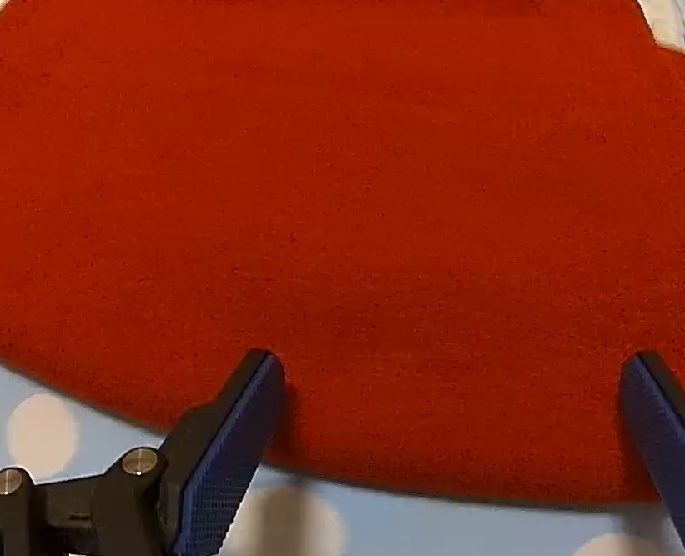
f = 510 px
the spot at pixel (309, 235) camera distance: 15.0 cm
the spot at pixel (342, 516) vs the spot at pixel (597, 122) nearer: the spot at pixel (342, 516)
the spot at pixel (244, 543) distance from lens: 11.9 cm
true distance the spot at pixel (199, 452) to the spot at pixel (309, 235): 8.1 cm
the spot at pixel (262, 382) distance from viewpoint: 10.8 cm
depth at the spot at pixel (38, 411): 14.0 cm
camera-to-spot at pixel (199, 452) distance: 8.3 cm
